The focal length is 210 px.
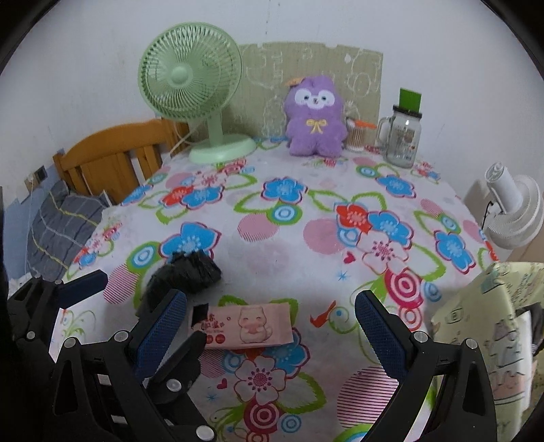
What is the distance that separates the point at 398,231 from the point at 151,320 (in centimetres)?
29.1

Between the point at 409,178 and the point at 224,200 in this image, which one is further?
the point at 409,178

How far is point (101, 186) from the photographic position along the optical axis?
0.724 metres

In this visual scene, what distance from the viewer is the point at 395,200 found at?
305 mm

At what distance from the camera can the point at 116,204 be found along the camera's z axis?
784 mm

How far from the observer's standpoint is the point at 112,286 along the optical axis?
202mm

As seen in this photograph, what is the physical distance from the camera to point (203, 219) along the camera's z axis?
11.39 inches

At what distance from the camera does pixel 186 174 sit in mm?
410

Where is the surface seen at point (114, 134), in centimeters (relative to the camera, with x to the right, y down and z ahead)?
(-58.0, -36.6, 55.3)

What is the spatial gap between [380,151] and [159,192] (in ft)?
1.782

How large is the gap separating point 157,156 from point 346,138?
23.91 inches

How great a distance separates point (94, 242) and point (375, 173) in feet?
1.792

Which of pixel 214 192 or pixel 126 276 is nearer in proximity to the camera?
pixel 126 276

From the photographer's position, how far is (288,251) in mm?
237

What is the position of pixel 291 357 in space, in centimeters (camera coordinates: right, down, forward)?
(1.7, 10.2, 15.0)

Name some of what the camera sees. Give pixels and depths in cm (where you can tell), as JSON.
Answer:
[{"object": "purple plush toy", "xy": [315, 117], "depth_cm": 39.2}, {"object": "small cup", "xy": [355, 134], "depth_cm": 43.5}, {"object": "black bag", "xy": [185, 272], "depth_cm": 18.4}, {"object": "green desk fan", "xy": [196, 88], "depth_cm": 29.4}, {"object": "white fan", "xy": [513, 207]}, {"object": "wooden headboard", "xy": [112, 159], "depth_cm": 62.9}]

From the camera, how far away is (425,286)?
182 millimetres

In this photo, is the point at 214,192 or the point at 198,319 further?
the point at 214,192
